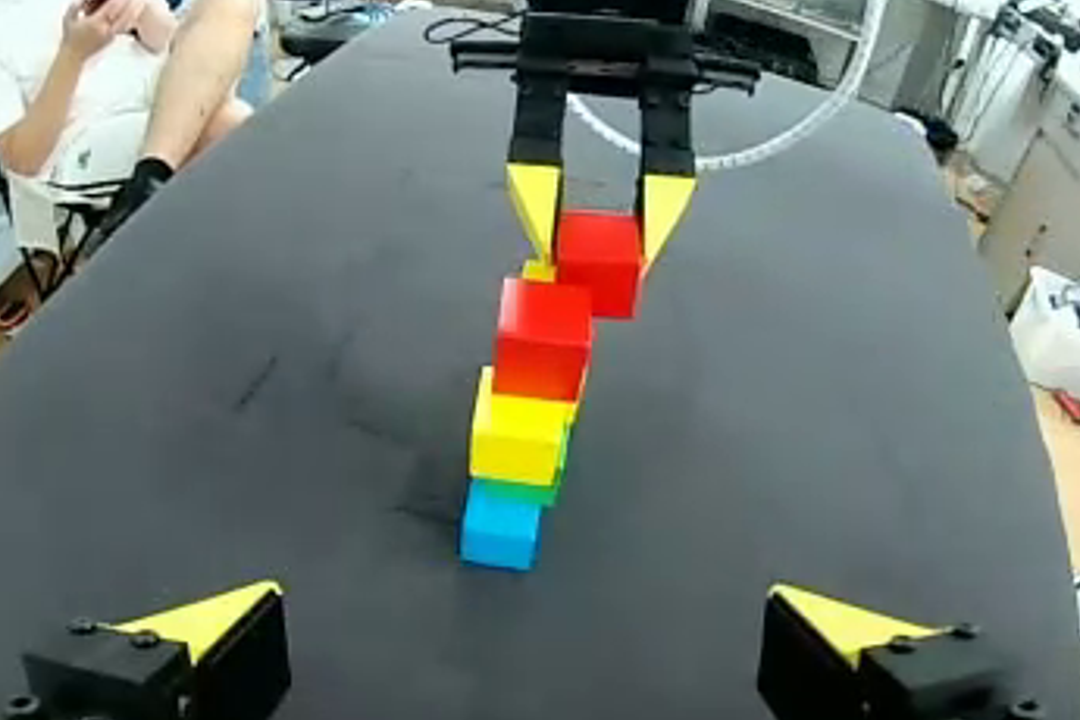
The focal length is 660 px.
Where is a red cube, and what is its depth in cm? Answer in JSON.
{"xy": [599, 248], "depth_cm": 23.9}
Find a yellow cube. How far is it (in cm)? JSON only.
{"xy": [514, 433], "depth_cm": 22.1}
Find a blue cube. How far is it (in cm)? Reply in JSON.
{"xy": [502, 527], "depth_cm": 26.0}
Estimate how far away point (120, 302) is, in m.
0.37
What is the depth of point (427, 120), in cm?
55.1
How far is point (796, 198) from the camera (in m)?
0.52
